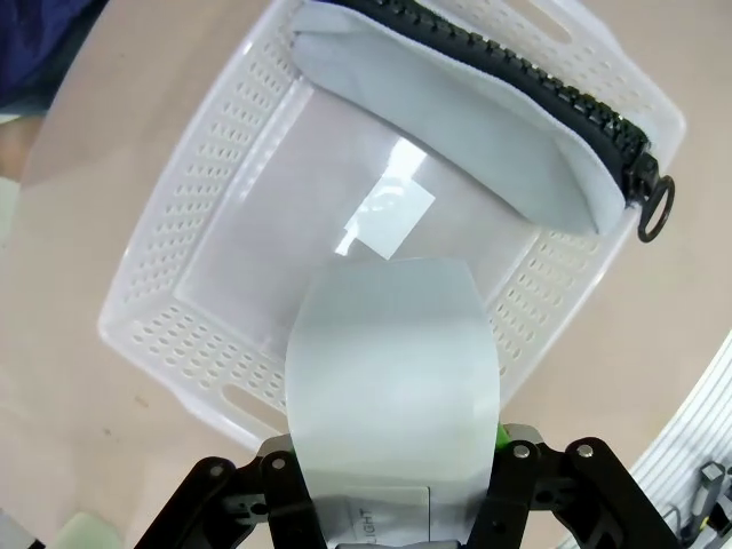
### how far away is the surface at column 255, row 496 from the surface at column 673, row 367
Roughly 0.354 m in a straight line.

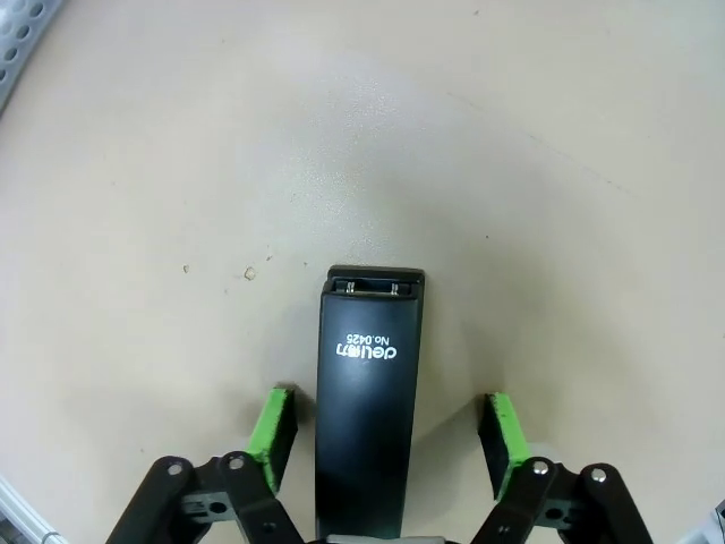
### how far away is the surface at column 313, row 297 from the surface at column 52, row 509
Roughly 0.278 m in a straight line.

